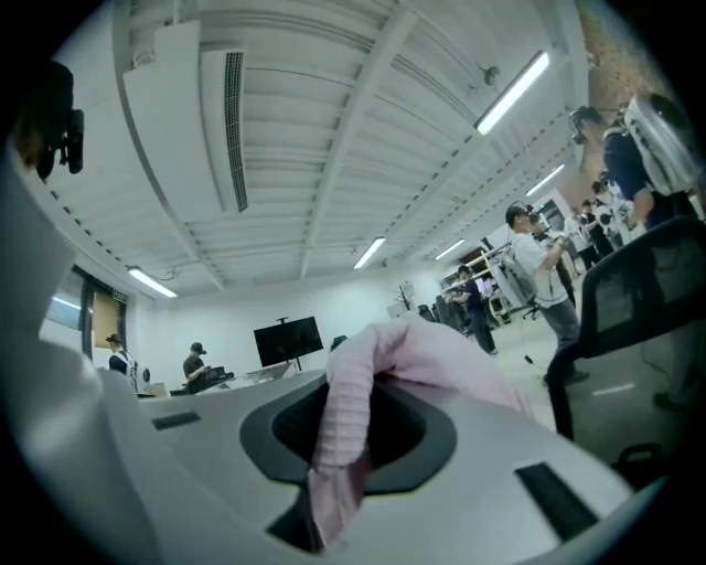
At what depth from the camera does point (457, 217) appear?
3434 millimetres

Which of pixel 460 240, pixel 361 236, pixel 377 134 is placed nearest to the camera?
pixel 377 134

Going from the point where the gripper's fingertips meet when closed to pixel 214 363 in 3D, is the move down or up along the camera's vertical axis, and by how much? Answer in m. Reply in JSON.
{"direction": "down", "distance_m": 1.625}

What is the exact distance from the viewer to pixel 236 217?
187.1 centimetres

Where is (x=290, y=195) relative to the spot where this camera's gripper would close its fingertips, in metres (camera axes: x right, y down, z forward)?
(-0.776, -1.128, 1.795)

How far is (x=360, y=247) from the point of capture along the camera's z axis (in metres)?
3.769

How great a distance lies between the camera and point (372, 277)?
4772 millimetres

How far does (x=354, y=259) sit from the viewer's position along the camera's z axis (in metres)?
4.328

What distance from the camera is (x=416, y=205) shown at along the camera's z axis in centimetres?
274.2

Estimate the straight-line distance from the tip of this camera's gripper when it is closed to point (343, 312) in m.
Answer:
4.038

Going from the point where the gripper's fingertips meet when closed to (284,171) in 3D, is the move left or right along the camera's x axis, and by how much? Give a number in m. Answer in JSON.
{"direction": "left", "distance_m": 0.740}

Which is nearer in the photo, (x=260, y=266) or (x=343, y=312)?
(x=260, y=266)

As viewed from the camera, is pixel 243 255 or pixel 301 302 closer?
pixel 243 255

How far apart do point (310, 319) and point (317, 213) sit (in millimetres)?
2108

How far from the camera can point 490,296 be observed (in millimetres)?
3604

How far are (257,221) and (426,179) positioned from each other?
262.3cm

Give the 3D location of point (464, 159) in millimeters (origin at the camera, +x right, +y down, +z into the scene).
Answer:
(1595, -1725, 1784)

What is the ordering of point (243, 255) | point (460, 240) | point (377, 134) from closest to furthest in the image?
point (377, 134) < point (243, 255) < point (460, 240)

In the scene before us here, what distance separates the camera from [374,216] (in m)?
2.875

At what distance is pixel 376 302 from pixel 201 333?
13.997ft

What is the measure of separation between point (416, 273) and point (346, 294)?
104.37 inches

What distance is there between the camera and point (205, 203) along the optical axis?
119.8 centimetres

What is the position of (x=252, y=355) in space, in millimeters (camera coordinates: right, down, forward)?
(-2072, 1550, 2957)

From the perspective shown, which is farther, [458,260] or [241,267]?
[458,260]

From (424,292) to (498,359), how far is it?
3.377m

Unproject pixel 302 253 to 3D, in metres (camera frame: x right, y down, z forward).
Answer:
(-1.004, -0.554, 3.249)

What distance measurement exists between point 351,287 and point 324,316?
1.062 meters
